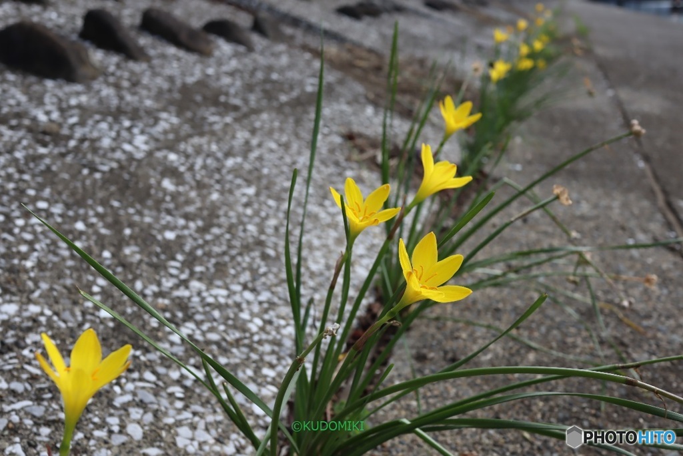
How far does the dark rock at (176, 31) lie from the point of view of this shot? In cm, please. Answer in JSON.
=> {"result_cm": 147.0}
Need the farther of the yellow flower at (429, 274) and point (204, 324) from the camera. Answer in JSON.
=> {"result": "point (204, 324)"}
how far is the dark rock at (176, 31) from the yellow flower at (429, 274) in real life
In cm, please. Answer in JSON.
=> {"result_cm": 103.0}
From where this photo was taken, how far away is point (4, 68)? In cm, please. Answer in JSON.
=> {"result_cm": 115.7}
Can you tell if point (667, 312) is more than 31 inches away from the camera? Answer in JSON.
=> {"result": true}
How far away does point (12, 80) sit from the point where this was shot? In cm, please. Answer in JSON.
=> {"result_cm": 113.2}
